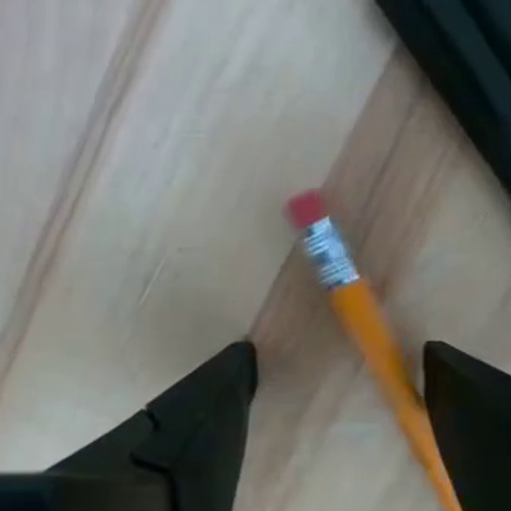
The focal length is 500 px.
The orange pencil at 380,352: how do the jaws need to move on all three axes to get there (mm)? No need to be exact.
right: 5; up: 18; back: 30
